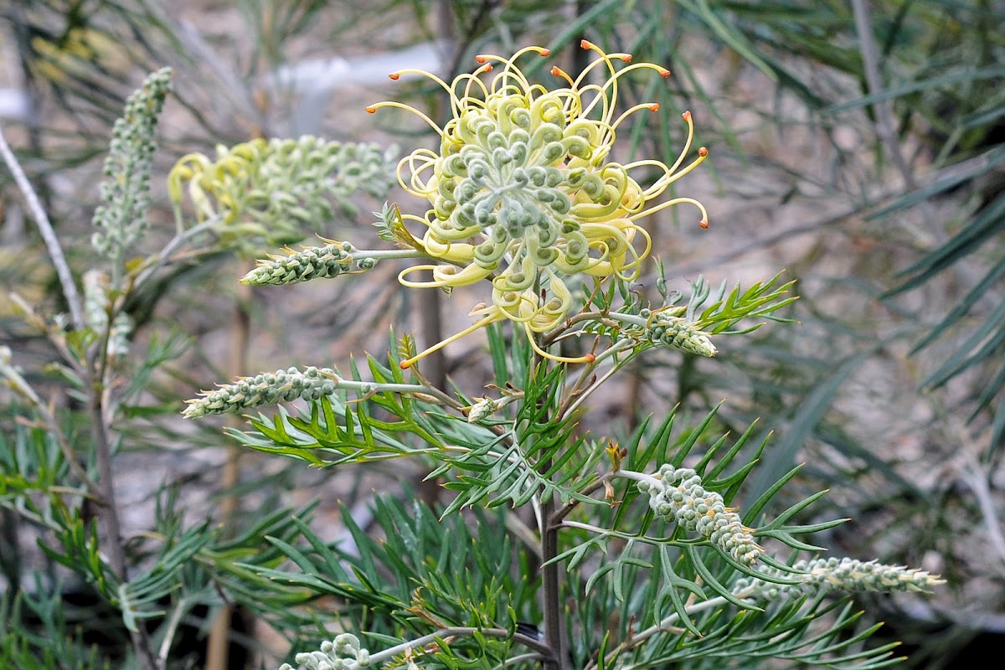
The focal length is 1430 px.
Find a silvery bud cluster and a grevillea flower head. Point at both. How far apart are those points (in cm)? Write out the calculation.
Silvery bud cluster: pixel (835, 579), depth ≈ 57.6 cm
Grevillea flower head: pixel (533, 188), depth ≈ 53.7 cm
Gap in the image plane ≈ 19.7 cm
Depth gap = 57.6 - 53.7 = 3.9 cm
Straight-line distance = sqrt(gap in the image plane^2 + depth gap^2) = sqrt(19.7^2 + 3.9^2) = 20.1 cm
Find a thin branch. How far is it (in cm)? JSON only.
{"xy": [456, 633], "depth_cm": 58.7}
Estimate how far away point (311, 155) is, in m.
0.80
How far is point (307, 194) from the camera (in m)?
0.80
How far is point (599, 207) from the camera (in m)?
0.55
